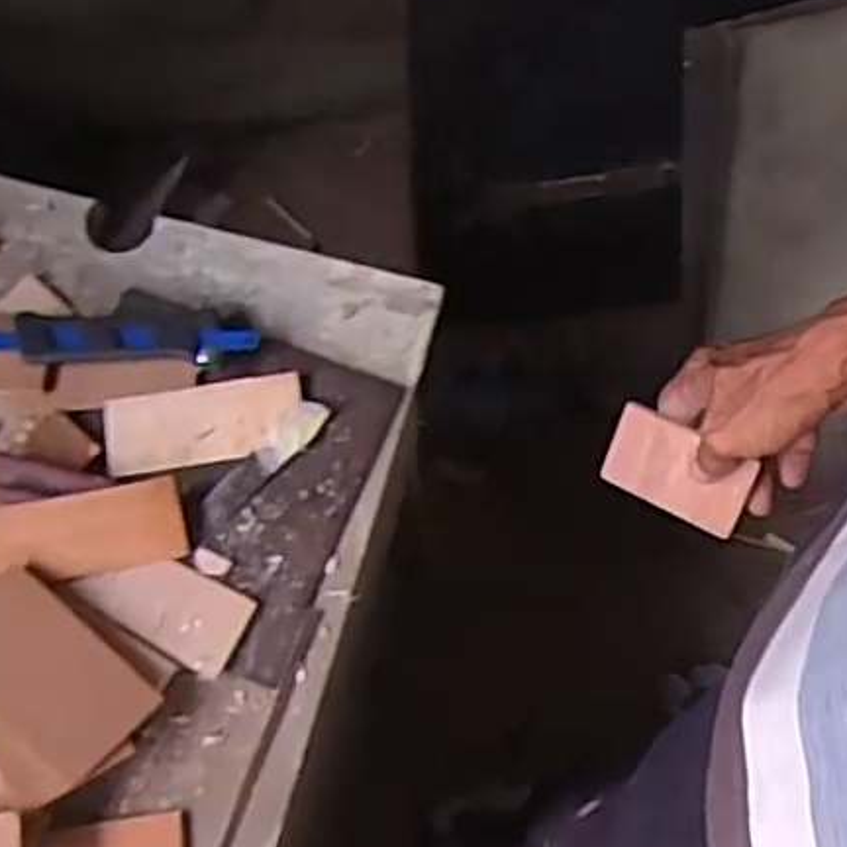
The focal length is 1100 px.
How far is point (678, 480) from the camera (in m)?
0.605
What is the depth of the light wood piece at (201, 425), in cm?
63.2
